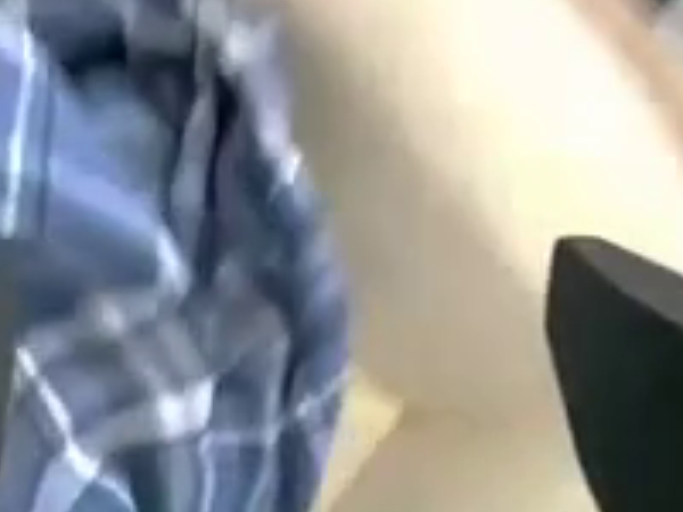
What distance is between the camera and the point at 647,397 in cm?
9.5

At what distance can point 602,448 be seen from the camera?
0.102 meters

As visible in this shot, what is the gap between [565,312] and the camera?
0.109m

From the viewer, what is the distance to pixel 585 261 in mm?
105

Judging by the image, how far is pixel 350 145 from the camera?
0.956 feet

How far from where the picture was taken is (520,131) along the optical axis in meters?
0.247

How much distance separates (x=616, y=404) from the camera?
3.92 inches
